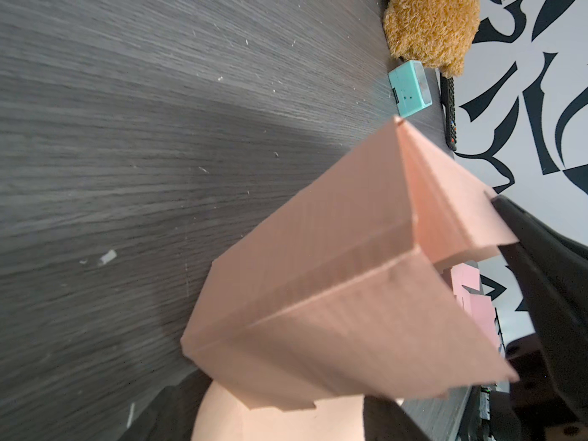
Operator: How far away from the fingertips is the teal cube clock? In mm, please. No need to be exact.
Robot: 412
